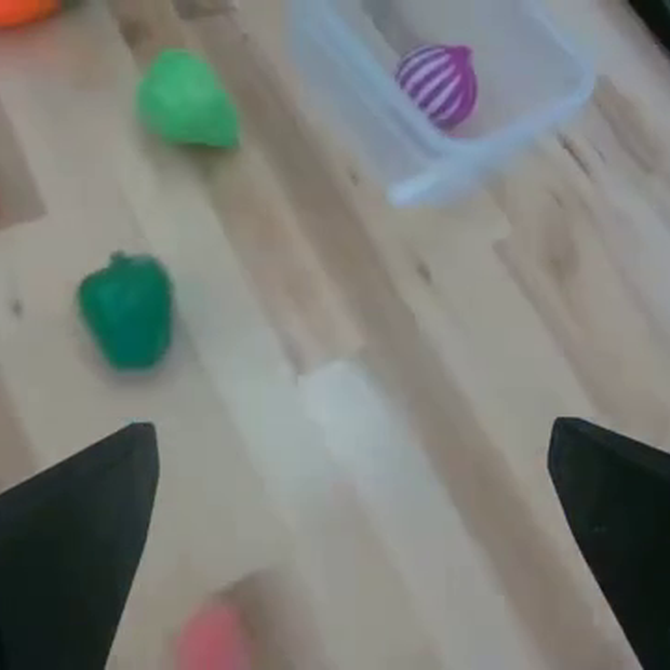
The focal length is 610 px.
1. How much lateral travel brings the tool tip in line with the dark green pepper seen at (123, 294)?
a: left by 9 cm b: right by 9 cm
a
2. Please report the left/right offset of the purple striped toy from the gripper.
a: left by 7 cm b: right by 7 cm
b
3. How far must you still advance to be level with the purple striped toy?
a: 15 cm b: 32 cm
b
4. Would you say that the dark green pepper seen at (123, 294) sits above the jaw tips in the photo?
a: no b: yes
b
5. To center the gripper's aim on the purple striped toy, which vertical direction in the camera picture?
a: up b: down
a
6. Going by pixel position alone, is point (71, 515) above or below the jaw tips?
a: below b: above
a
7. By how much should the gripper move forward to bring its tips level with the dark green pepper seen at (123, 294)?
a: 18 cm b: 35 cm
a
